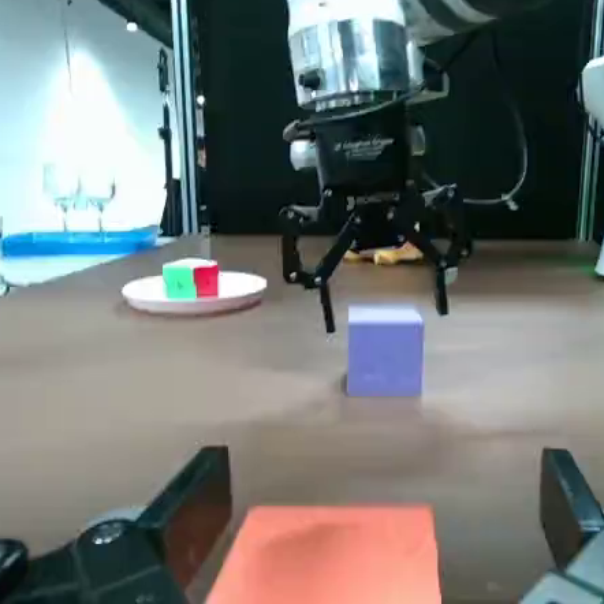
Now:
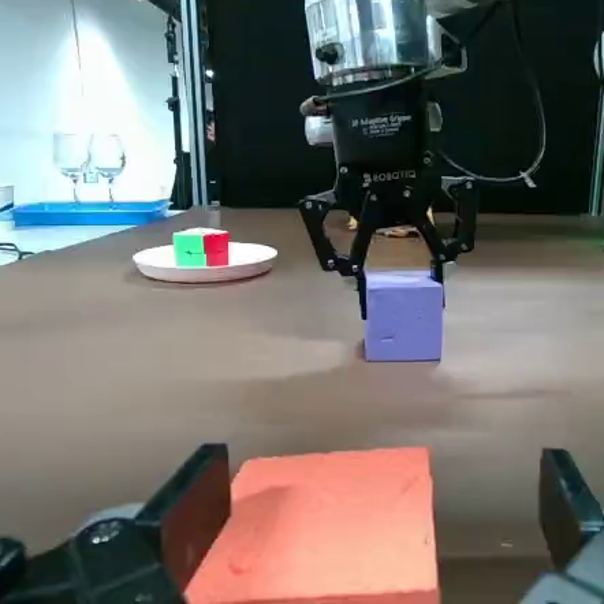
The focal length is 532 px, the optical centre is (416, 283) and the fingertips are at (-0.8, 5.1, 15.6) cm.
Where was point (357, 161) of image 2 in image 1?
[341, 184]
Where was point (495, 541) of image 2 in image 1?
[483, 584]
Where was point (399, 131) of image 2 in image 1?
[382, 155]
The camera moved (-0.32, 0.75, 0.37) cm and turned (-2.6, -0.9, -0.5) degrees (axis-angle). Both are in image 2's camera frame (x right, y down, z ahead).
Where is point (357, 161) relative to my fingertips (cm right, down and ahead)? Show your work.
In image 1: (341, 184)
Lens distortion: small
Without the rotation = (341, 184) rotated by (2.6, 0.9, 0.5) degrees = (350, 158)
Disparity in x = 350 - 357 = -7 px, too small to triangulate
Depth ≈ 38.4 cm
Right of the camera = (x - centre x) × depth / focal length = (357 - 416) × 38.4 / 532 = -4.3 cm
Down from the camera = (y - centre y) × depth / focal length = (161 - 283) × 38.4 / 532 = -8.8 cm
From the fingertips = (right, down, depth) - fingertips = (-4.3, -8.8, 38.4) - (-0.8, 5.1, 15.6) = (-3.5, -13.9, 22.8) cm
Between the fingers? no
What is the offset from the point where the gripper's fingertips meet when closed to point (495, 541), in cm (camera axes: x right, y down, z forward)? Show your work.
In image 1: (483, 584)
Lens distortion: small
Without the rotation = (483, 584) rotated by (2.6, 0.9, 0.5) degrees = (487, 554)
Disparity in y = 554 - 541 = 13 px
Pixels from centre = 554 - 283 = 271 px
Depth = (focal length × move down - pixels from centre × move ahead) / disparity = (532 × 0.75 - 271 × 0.37) / 13 = (399 - 100.27) / 13 = 298.73 / 13 = 23.0 cm
Right of the camera = (x - centre x) × depth / focal length = (495 - 416) × 23.0 / 532 = 3.4 cm
Down from the camera = (y - centre y) × depth / focal length = (541 - 283) × 23.0 / 532 = 11.2 cm
From the fingertips = (right, down, depth) - fingertips = (3.4, 11.2, 23.0) - (-0.8, 5.1, 15.6) = (4.2, 6.1, 7.4) cm
Between the fingers? no
